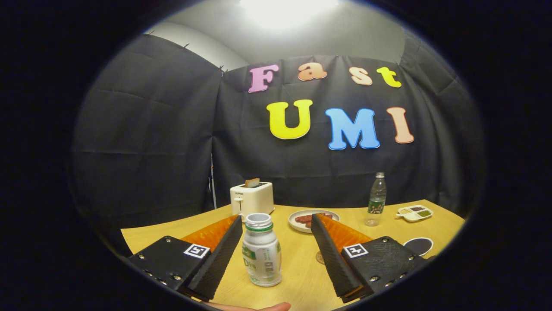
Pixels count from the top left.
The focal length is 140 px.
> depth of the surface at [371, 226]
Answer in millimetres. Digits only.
365
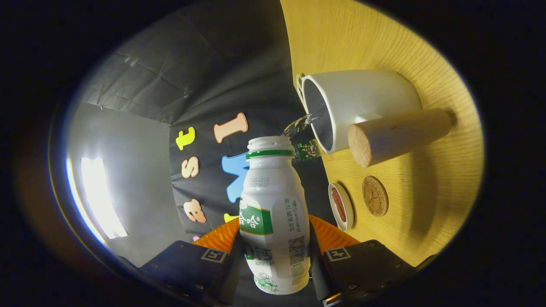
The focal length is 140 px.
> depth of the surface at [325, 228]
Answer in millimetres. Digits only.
95
